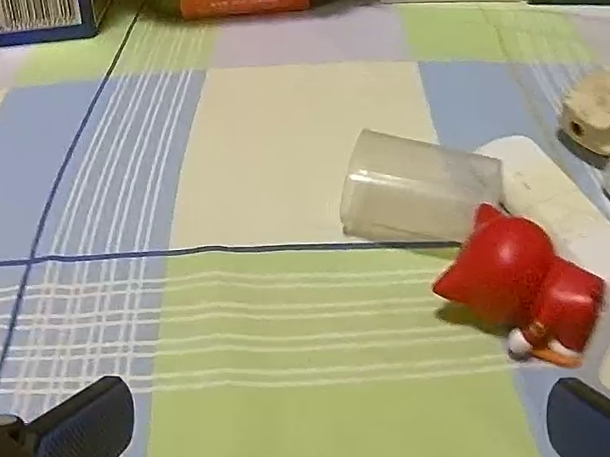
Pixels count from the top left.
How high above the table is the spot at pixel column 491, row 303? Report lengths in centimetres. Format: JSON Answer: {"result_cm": 1.7}
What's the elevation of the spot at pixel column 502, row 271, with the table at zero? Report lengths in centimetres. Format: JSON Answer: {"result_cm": 3.0}
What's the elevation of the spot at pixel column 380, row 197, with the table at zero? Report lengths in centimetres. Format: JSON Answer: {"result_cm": 2.2}
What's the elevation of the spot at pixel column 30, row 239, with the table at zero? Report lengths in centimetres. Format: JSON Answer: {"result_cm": 0.0}
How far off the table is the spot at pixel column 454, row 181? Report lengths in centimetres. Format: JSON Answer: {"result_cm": 2.7}
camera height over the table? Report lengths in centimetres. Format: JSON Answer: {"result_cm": 21.4}
